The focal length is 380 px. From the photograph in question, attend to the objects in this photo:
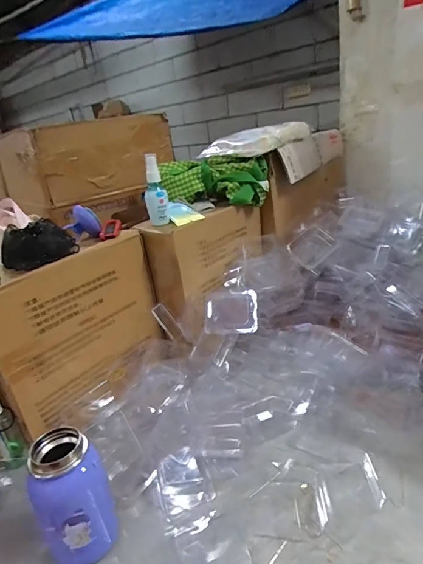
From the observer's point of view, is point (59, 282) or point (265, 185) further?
point (265, 185)

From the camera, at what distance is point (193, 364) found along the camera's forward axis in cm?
65.6

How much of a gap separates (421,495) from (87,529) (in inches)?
14.81

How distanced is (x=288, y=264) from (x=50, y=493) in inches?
21.09

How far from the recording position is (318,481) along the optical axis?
0.47 meters

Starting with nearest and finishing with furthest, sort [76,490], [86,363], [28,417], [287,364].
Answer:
[76,490] → [28,417] → [86,363] → [287,364]

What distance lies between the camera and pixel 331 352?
0.68 meters

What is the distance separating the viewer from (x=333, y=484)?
469 mm

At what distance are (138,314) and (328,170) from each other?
60.8 centimetres

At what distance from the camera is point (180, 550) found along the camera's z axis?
420 millimetres

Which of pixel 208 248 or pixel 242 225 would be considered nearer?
pixel 208 248

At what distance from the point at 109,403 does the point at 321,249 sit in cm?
48.7

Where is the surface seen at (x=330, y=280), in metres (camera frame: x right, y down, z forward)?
(0.240, -0.003, 0.759)

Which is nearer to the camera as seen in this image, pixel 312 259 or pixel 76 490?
pixel 76 490

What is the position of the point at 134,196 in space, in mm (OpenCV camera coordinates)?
(-180, -200, 887)

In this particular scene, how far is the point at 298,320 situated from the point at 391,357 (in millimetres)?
186

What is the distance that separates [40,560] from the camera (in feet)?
1.42

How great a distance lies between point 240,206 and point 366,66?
1.680ft

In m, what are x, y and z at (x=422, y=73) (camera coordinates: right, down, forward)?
(0.483, -0.476, 0.865)

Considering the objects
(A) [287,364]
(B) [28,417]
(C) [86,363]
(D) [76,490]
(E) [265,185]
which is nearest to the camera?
(D) [76,490]

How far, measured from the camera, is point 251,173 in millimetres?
766

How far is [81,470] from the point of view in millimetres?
376

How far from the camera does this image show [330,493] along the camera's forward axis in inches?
17.87
